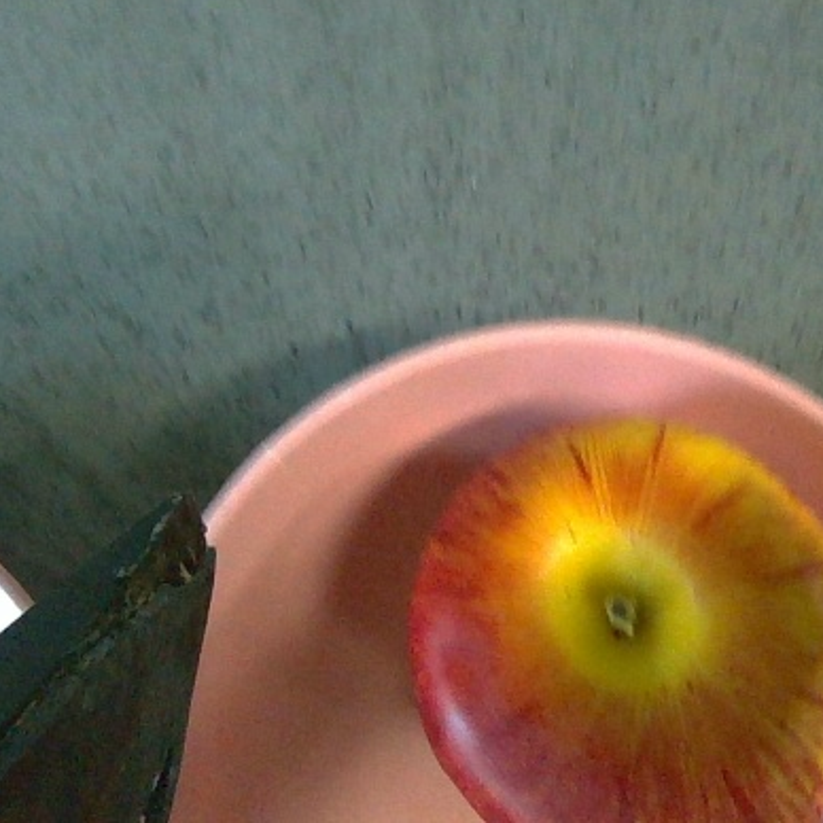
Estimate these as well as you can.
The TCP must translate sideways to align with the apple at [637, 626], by 1.4 cm to the right.
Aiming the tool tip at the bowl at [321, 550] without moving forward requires 3.4 cm to the left and 3.7 cm down.
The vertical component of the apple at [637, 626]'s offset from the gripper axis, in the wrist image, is 2.3 cm down.
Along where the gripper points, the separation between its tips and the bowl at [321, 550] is 2.9 cm.
